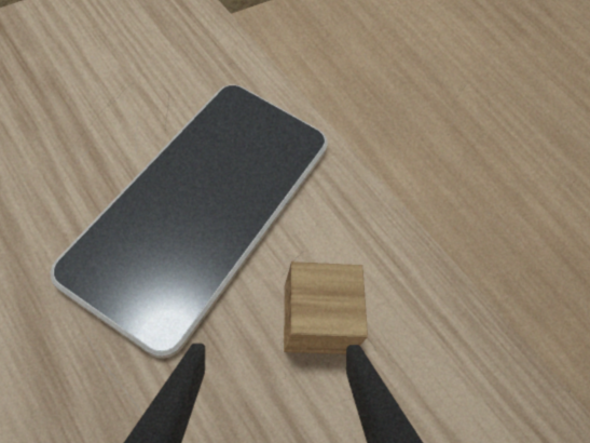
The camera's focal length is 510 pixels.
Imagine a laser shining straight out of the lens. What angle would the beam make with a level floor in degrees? About 62 degrees.
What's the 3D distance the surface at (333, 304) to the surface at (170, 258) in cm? About 8 cm.
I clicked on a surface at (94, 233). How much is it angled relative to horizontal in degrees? About 1 degree.
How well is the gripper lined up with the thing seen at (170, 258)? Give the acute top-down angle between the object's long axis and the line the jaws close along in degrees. About 58 degrees.
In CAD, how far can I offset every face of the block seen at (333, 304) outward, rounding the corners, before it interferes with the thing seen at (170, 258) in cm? About 2 cm.
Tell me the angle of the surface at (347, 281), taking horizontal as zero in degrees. About 0 degrees.
